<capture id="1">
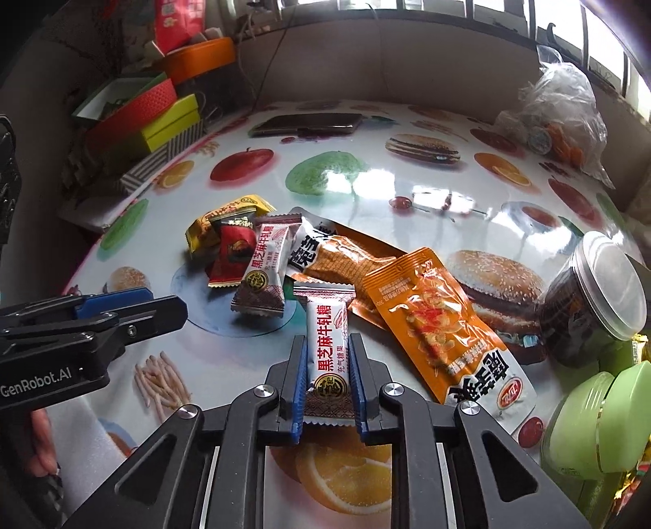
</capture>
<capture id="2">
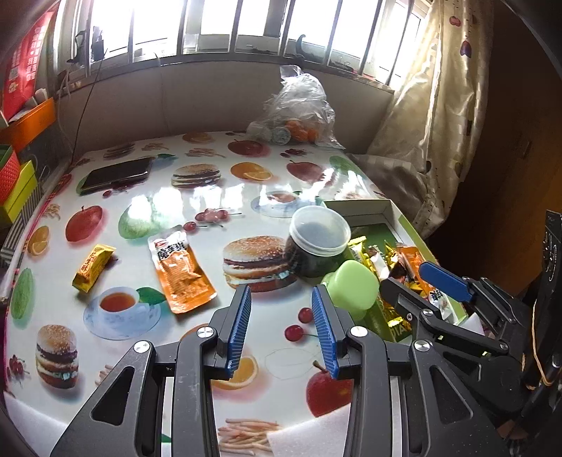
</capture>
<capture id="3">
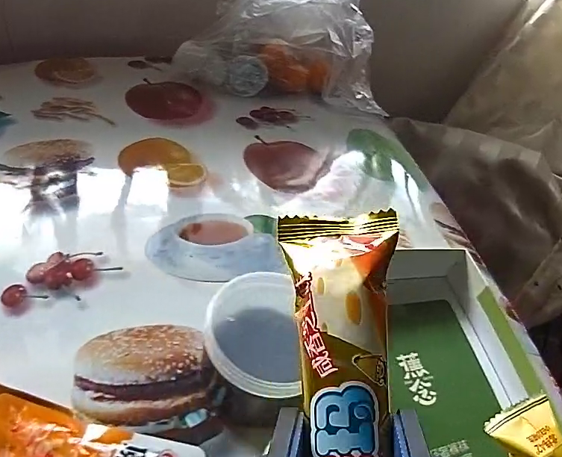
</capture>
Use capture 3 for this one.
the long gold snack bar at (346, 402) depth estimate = 0.105 meters
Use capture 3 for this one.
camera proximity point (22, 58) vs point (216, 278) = point (216, 278)
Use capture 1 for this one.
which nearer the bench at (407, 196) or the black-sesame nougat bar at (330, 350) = the black-sesame nougat bar
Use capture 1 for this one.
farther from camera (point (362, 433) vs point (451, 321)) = point (451, 321)
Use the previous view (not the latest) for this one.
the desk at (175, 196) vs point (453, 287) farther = the desk at (175, 196)
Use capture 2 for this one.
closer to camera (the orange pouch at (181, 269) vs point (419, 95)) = the orange pouch at (181, 269)
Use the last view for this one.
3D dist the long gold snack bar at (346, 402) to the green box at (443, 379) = 0.219 meters
